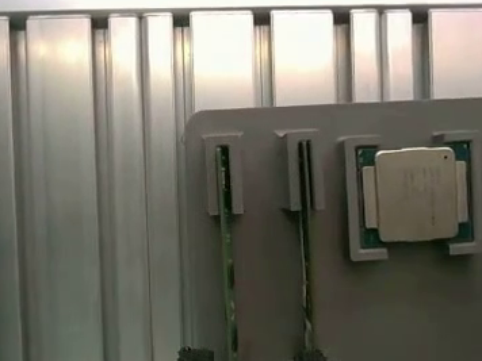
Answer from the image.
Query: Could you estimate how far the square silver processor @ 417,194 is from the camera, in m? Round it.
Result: 0.25
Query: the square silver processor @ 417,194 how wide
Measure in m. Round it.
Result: 0.04
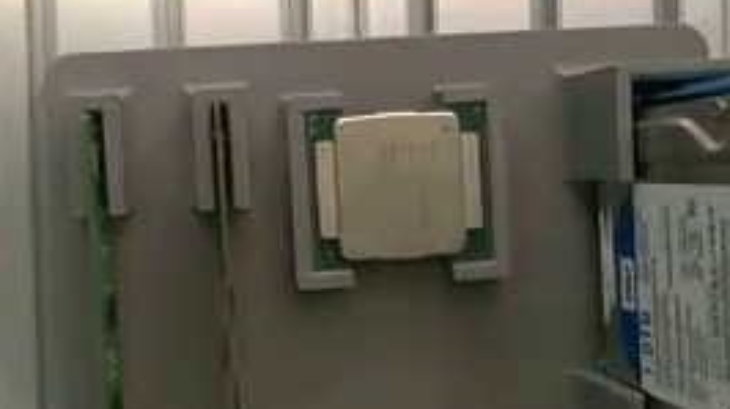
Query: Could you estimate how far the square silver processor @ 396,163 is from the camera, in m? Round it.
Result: 0.32
